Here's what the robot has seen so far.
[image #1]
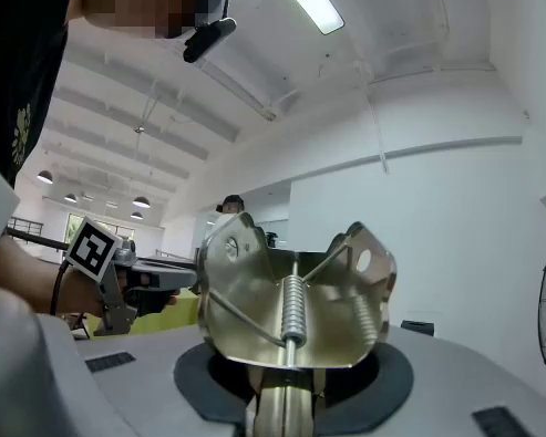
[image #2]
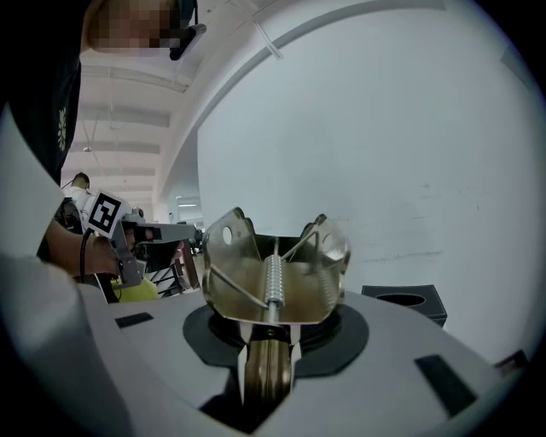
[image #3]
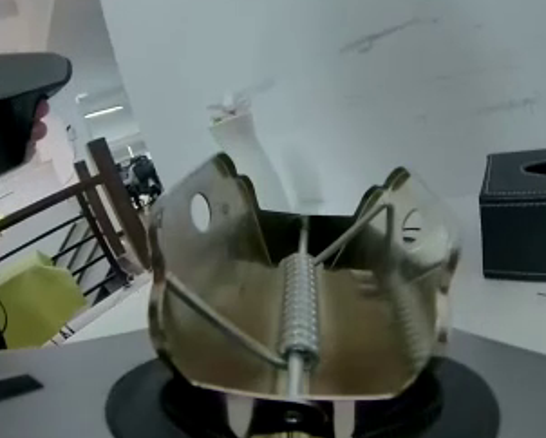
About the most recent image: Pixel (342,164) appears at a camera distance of 0.51m.
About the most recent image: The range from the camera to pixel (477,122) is 0.32m.
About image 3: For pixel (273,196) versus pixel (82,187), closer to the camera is pixel (273,196).
